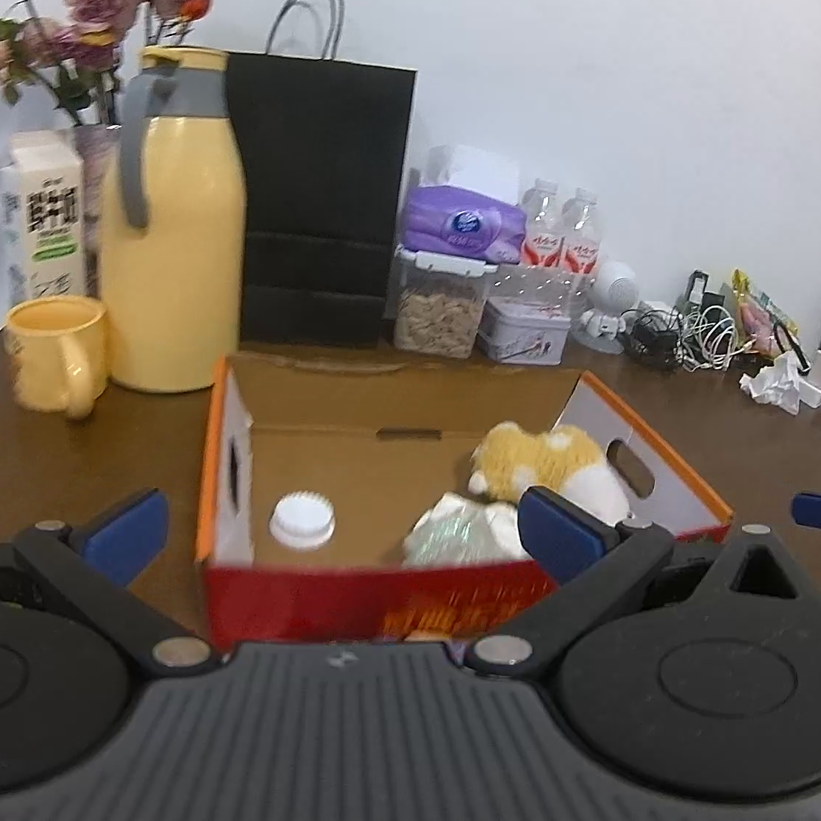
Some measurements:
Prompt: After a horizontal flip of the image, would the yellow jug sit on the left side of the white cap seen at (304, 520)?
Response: No

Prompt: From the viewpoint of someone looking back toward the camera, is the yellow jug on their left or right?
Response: Right

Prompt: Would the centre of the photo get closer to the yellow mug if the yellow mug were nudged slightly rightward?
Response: Yes

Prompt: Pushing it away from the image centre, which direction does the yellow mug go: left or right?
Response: Left

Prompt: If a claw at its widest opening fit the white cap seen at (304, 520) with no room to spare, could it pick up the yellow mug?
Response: No

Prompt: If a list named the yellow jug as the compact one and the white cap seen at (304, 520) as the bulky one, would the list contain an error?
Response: Yes

